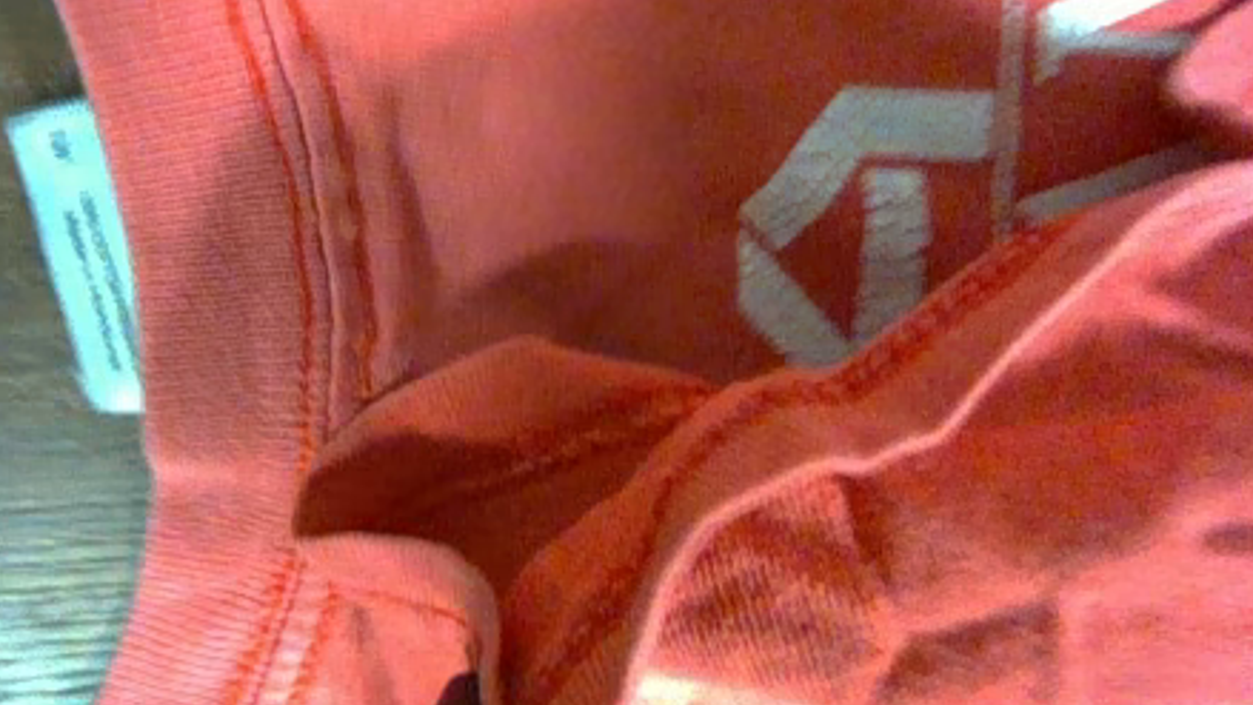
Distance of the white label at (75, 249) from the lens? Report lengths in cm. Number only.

10.3

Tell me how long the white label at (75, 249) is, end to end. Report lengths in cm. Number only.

3.5

